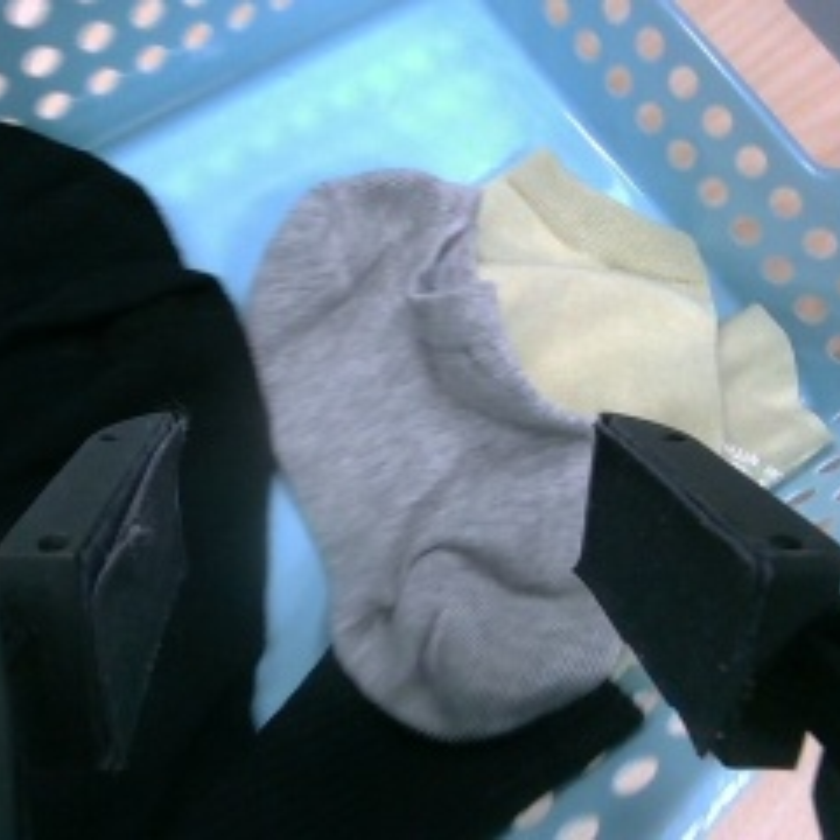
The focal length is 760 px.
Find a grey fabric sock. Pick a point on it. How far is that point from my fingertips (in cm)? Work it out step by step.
Where the fingertips would meet: at (376, 470), depth ≈ 11.4 cm
Grey fabric sock: at (432, 456), depth ≈ 19.2 cm
Ahead = object depth − fingertip depth = 19.2 − 11.4 = 7.8 cm
Right of the fingertips ≈ 2.1 cm
Down from the fingertips ≈ 0.2 cm
Total distance = √(ahead² + right² + down²) = √(7.8² + 2.1² + 0.2²) = 8.1 cm
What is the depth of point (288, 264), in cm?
20.0
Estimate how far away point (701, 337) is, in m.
0.218
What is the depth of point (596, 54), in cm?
23.2
